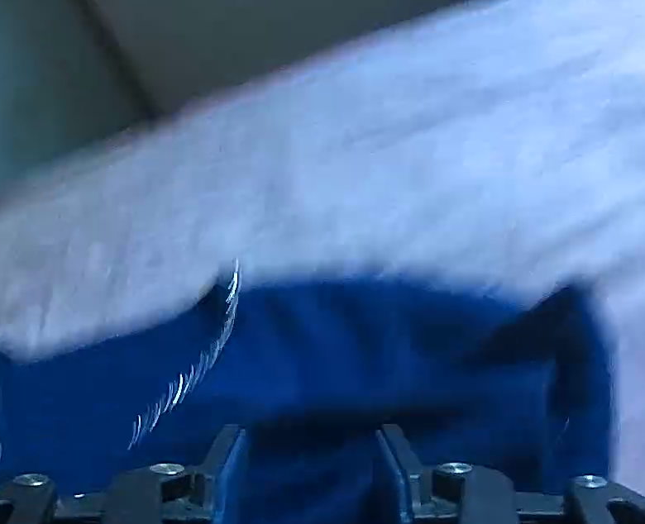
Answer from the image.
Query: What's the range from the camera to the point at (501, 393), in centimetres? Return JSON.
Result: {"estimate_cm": 15.6}
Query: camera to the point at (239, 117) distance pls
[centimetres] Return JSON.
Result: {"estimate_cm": 49.9}
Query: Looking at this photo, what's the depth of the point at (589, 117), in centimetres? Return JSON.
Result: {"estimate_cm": 28.3}
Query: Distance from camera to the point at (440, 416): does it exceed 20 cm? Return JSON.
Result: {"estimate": false}
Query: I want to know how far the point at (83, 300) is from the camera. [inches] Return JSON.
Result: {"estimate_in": 14.1}
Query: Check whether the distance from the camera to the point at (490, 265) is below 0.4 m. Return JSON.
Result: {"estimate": true}
